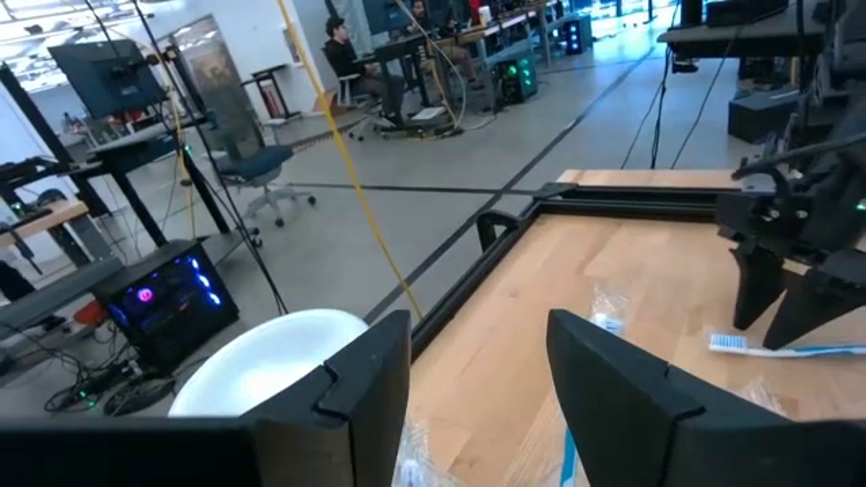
How far ahead, along the approach direction, is the toothbrush seen at (728, 344) from the gripper fingers? Tell me briefly.

Something like 264 millimetres.

Sideways adjustment for the toothbrush seen at (728, 344)? Tell me briefly.

Maybe 269 millimetres to the right.

In the wrist-mounted camera's frame, is an up or a down shift needed to point at the toothbrush seen at (728, 344)? Tell me briefly.

Direction: down.

